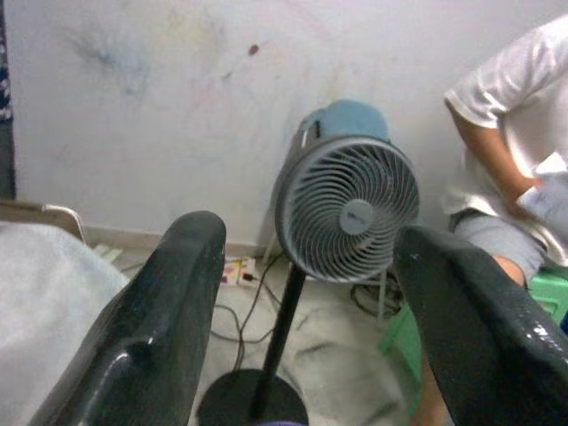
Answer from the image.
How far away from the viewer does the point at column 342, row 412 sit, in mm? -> 1035mm
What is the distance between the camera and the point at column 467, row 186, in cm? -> 99cm
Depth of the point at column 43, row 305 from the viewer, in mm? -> 214mm
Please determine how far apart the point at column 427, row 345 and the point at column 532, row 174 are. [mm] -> 993mm
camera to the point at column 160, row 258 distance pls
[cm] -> 7cm
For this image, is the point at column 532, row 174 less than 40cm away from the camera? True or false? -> False
